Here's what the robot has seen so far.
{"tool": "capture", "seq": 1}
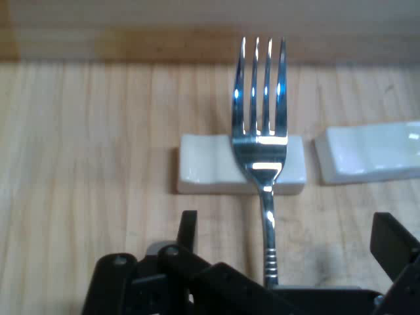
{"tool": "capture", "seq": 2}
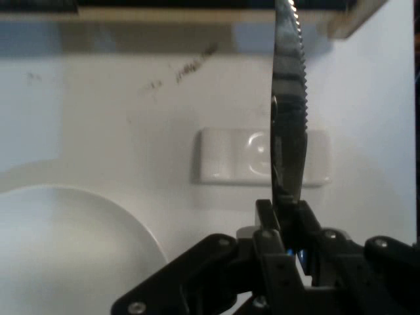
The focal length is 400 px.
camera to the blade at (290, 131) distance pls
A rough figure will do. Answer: 0.18m
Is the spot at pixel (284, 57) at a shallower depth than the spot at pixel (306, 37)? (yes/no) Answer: yes
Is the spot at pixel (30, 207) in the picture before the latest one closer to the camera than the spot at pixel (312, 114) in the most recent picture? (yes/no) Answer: yes
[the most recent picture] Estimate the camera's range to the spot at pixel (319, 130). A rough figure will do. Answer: 0.31m
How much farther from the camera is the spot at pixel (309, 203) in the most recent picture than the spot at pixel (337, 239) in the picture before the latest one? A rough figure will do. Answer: 0.08m
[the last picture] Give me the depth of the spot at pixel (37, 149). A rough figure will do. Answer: 0.30m
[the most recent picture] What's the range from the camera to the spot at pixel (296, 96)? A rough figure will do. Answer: 0.17m
